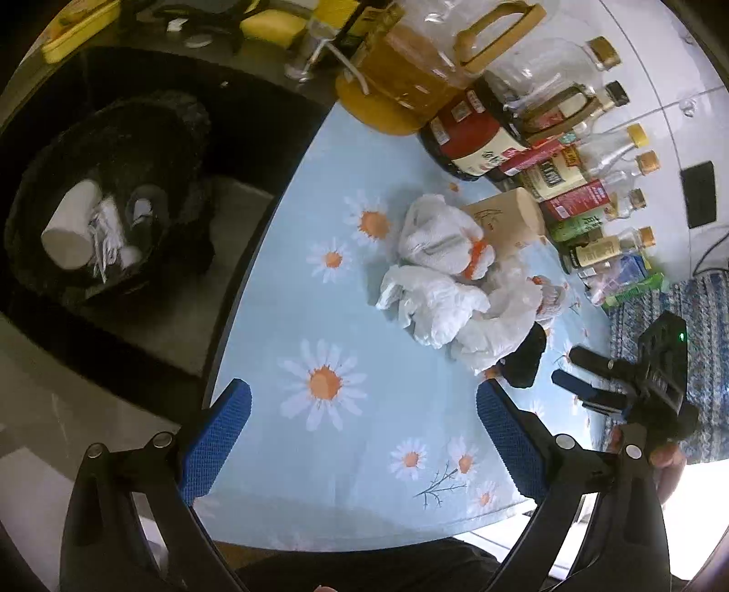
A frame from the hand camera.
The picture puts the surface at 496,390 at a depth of 9.4 centimeters.
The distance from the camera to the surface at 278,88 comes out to 21.0 centimeters.
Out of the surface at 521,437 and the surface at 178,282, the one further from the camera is the surface at 178,282.
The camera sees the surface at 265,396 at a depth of 16.6 centimeters.
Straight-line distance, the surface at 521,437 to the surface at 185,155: 34.7 centimeters.
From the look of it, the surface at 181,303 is 29.5 centimeters from the camera.
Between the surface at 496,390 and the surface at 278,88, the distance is 30.7 centimeters.
